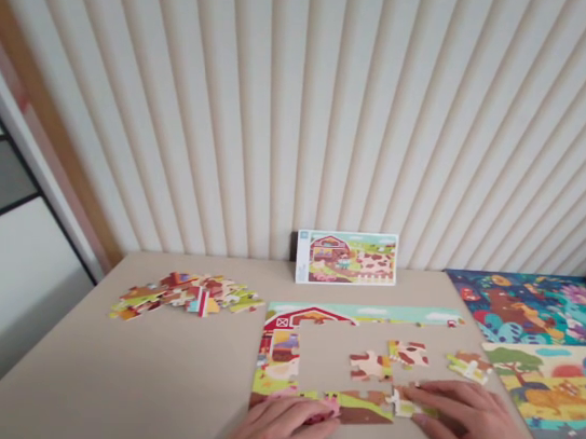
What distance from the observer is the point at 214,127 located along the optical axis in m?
0.496

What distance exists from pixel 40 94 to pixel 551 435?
794 millimetres

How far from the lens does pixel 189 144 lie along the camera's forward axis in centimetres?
51.4

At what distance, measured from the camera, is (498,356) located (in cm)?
39.8

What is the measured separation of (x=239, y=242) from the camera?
612mm

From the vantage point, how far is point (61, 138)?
525mm

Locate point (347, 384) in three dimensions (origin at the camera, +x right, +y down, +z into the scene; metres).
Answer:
(0.064, 0.260, 0.357)

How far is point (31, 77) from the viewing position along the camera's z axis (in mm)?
476

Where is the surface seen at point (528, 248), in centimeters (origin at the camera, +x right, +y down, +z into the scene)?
(43.7, 6.9, 57.0)

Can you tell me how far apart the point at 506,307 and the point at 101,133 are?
0.695 m

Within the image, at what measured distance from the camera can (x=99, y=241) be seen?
2.046 ft

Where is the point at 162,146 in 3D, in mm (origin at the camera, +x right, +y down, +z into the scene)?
(-174, -127, 518)

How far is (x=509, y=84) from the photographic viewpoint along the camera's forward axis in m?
0.436

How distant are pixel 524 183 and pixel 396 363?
0.410m

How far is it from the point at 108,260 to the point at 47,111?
31.6 cm

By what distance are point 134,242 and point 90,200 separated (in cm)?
10.9

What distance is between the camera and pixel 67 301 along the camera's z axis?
49.0 centimetres
